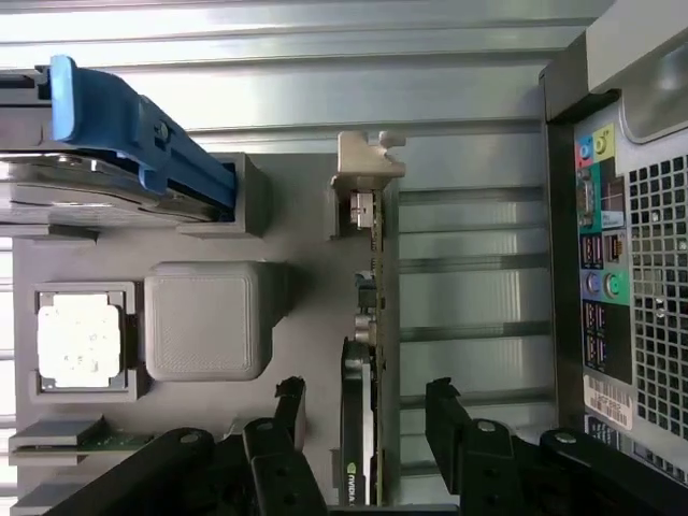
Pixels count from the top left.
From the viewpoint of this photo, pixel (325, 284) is 24 cm away.
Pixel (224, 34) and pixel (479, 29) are 15 cm apart.
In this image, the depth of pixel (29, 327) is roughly 23 cm.
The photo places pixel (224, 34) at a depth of 25 cm.
